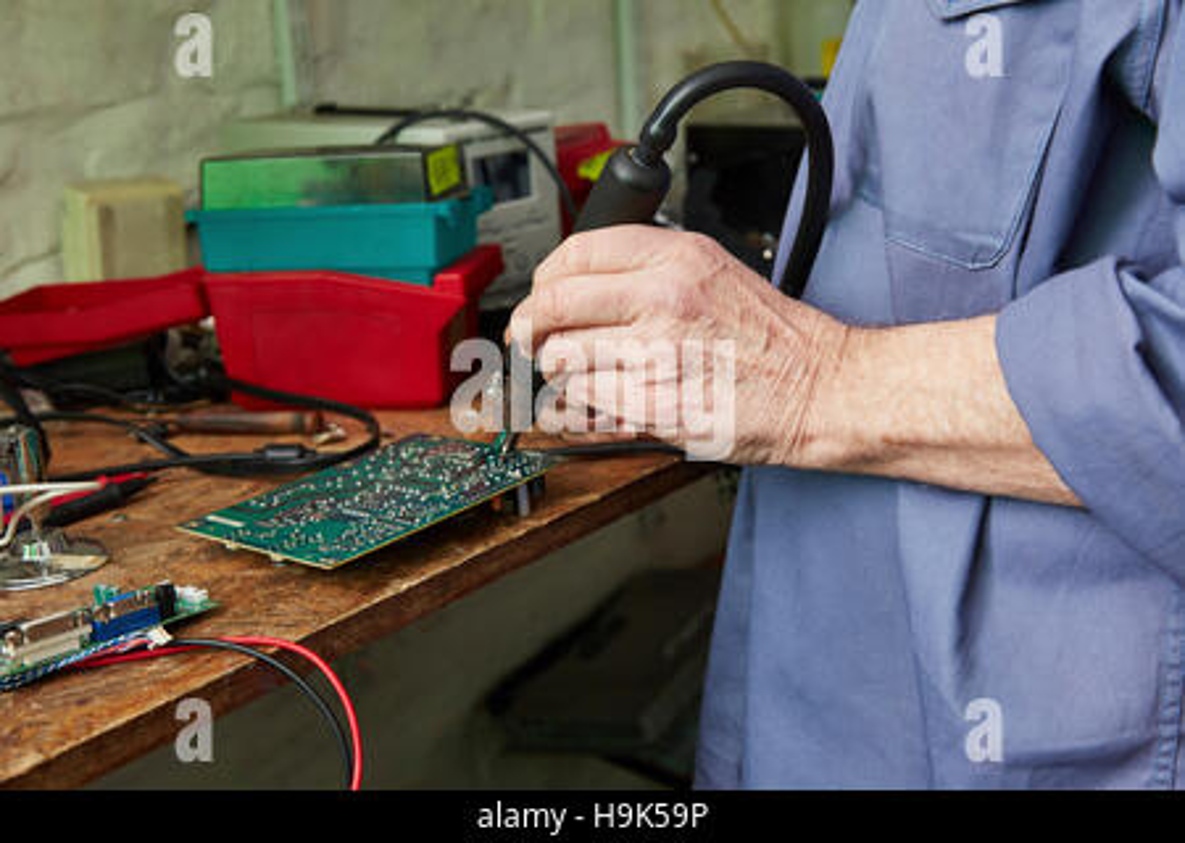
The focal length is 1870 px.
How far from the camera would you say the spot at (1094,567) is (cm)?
81.4 cm.
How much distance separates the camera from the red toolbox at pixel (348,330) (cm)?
102.1 cm.
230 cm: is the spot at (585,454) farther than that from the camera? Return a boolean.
False
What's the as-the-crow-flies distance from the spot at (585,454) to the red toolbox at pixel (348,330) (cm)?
16.7 cm.
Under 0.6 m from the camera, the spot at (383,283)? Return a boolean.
False
